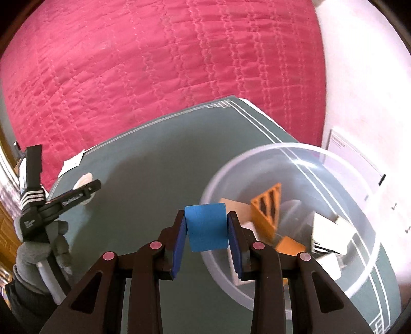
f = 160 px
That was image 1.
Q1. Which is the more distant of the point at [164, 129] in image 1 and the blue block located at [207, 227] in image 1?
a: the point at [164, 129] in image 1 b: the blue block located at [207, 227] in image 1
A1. a

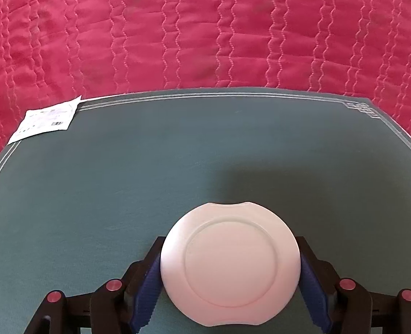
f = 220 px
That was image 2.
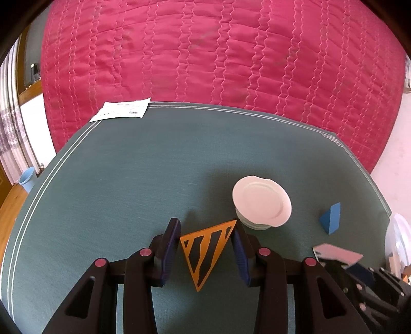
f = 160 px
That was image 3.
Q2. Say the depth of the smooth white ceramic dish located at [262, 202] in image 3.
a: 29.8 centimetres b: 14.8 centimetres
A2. b

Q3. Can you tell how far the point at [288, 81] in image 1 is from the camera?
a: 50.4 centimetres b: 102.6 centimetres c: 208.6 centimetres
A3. a

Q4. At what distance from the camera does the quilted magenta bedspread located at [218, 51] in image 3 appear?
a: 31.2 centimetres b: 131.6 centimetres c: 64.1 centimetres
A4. a

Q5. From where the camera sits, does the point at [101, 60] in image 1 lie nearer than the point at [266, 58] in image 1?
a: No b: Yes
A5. b

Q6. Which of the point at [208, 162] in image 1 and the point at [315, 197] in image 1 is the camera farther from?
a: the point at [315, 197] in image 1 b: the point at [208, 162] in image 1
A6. b

